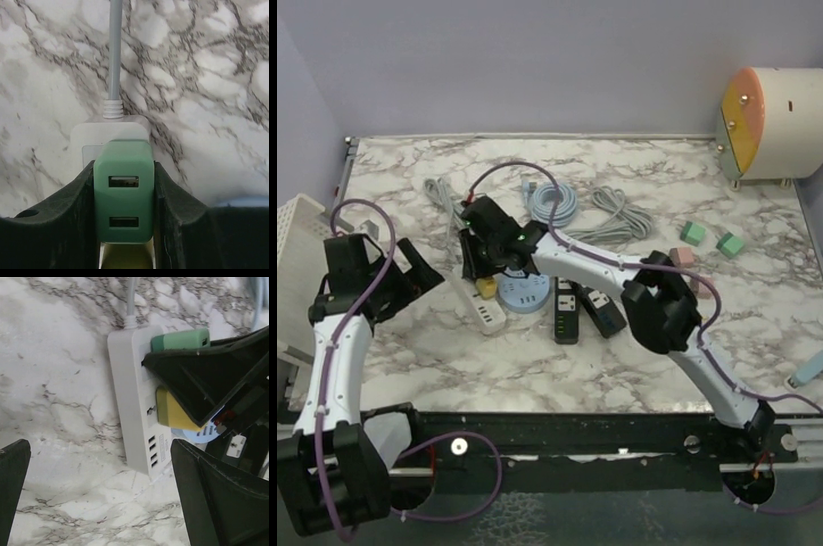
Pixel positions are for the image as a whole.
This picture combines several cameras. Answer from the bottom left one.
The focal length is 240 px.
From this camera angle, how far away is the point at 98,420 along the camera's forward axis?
264 millimetres

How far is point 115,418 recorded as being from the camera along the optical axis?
10.88 inches

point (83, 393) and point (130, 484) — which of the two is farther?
point (130, 484)

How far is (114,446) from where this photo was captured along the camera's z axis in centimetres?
28.5

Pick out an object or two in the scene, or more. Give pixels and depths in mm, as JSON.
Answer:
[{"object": "yellow plug", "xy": [173, 411], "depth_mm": 243}, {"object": "white power strip", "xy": [136, 396], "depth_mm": 238}]

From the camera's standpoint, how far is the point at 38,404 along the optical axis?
22.3 centimetres

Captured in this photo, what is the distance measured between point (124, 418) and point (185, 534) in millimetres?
267

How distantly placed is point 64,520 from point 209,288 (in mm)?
329

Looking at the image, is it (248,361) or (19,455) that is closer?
(19,455)

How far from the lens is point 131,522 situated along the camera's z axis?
0.330m

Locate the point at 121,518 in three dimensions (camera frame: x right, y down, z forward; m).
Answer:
(-0.018, 0.142, 0.319)

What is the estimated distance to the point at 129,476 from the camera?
309 millimetres

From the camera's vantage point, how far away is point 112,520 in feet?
1.021

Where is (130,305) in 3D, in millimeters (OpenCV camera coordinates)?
(-5, -108, 249)

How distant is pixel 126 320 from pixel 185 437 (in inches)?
6.79

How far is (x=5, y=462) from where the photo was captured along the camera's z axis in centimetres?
10.7

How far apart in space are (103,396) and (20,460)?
0.143 meters

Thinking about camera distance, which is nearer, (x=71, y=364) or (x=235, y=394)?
(x=235, y=394)
